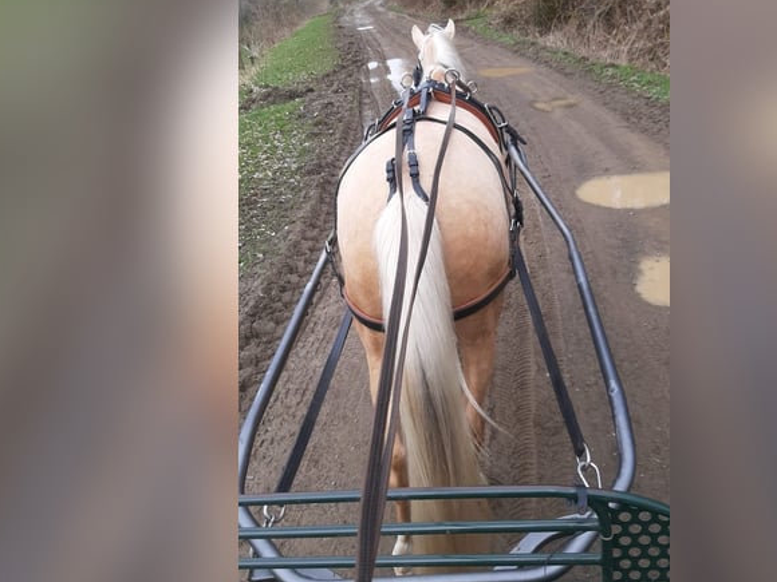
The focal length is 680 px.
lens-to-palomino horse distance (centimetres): 187
